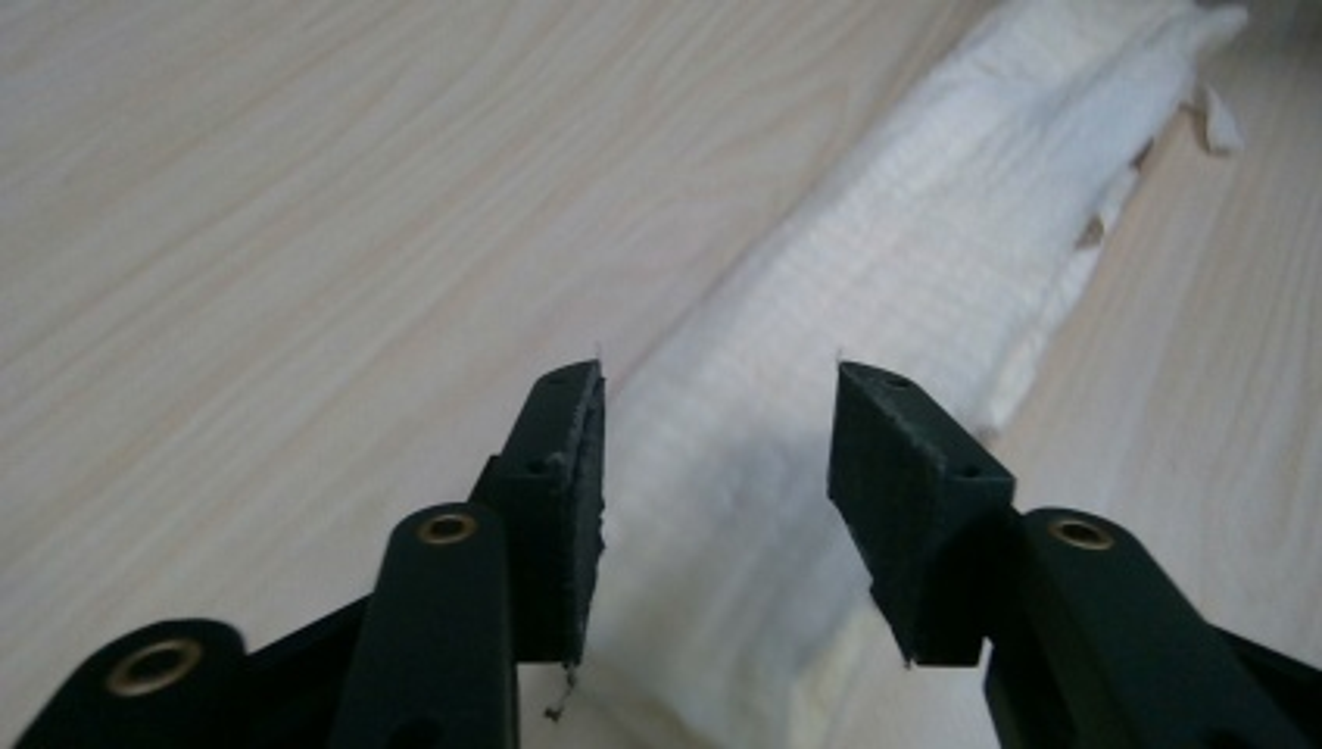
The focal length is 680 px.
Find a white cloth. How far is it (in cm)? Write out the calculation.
Location: (921, 273)
Endpoints: (746, 259), (1009, 414)
Size in pixels = √((1009 - 746)² + (414 - 259)²) = 305 px
Physical size ≈ 8.6 cm
Distance = focal length · physical size / size in pixels = 680 · 8.6 / 305 = 19.2 cm
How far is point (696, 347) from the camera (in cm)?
19.3
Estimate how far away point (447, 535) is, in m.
0.07
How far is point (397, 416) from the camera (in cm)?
18.2
